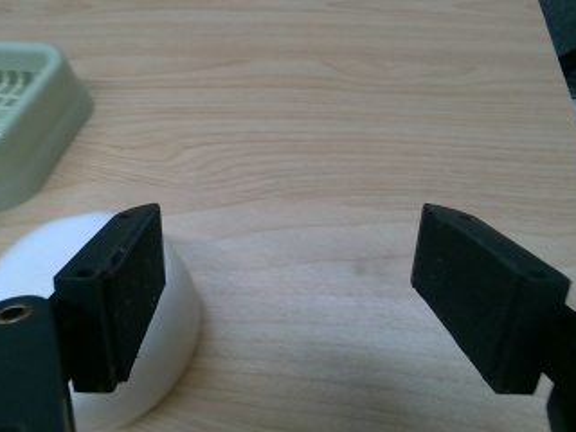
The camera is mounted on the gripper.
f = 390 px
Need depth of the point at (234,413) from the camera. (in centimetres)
12.3 cm or so.
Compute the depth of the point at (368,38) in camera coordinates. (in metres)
That's 0.230 m.
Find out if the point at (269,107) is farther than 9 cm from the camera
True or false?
True.
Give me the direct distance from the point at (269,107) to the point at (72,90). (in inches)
About 4.0 in apart.
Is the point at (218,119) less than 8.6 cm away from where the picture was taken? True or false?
False.
